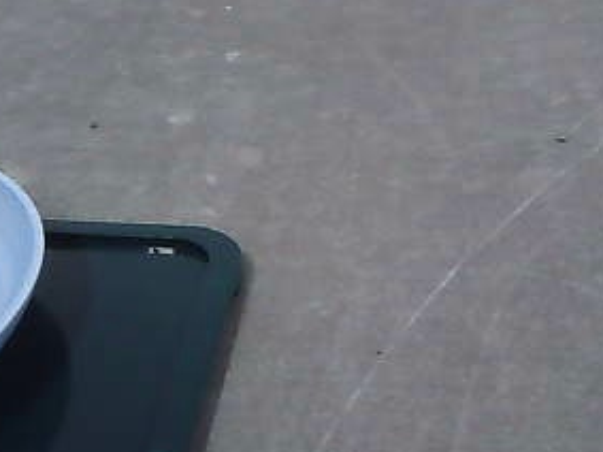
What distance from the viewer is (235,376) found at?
1.032 ft

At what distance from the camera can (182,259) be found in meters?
0.37

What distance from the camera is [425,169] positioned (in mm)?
436

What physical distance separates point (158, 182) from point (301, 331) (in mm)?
124

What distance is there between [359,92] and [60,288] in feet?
0.71

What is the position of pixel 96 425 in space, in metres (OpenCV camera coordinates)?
(-0.061, 0.060, 0.292)

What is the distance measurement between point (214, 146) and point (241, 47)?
123mm

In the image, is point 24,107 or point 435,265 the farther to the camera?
point 24,107

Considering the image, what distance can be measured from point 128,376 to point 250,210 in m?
0.11

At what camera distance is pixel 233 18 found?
59.9 centimetres

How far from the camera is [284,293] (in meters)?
0.35

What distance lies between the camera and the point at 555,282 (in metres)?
0.36

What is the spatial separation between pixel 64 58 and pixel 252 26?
113 mm

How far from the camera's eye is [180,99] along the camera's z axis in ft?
1.63

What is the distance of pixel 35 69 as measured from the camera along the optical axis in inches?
20.77

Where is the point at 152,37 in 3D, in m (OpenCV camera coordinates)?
(-0.086, -0.109, 0.569)

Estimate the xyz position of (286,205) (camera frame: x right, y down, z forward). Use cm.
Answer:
(-0.6, -0.9, 40.8)

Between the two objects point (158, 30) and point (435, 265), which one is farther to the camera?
point (158, 30)

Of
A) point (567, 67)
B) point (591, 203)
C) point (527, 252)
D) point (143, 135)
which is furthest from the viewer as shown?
point (567, 67)

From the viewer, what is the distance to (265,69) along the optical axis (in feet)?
1.74

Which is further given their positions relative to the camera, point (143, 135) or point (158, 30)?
point (158, 30)

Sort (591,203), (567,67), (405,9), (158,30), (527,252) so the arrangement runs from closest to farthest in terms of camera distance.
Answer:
(527,252) < (591,203) < (567,67) < (158,30) < (405,9)

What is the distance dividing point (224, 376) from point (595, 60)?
334 mm
